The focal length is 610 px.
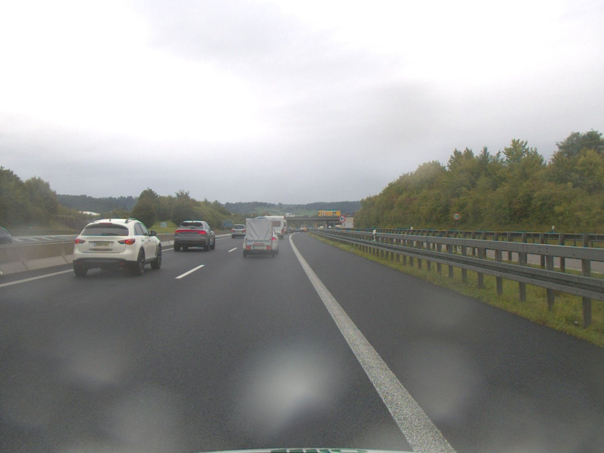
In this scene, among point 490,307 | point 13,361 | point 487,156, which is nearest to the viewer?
point 13,361

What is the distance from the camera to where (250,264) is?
24127 mm

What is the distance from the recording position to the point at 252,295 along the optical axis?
13145 mm

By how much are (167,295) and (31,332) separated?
15.7 ft

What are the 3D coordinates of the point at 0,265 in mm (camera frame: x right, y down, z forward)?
(-8581, 1053, 17127)

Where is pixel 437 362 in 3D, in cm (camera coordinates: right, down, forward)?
(152, 145, 687)

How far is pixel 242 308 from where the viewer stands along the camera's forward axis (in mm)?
11225

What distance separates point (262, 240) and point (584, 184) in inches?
1392

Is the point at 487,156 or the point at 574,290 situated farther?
the point at 487,156

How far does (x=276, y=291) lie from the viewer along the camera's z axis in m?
13.9

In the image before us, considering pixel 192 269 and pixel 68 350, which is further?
pixel 192 269

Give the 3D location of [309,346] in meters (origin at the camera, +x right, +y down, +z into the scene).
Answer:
(0.09, 1.44, 7.70)

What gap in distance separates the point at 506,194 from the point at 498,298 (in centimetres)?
5043

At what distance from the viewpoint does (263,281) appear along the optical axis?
1628 cm

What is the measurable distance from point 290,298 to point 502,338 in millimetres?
5116

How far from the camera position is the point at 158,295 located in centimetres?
1327

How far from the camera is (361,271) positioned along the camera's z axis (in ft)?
67.1

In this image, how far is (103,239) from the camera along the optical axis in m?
16.8

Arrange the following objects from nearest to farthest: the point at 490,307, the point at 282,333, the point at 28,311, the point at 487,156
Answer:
the point at 282,333 → the point at 28,311 → the point at 490,307 → the point at 487,156

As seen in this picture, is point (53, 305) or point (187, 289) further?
point (187, 289)

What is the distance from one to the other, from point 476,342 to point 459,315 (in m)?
2.32

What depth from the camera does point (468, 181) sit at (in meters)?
79.8

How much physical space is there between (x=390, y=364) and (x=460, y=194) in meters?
76.5
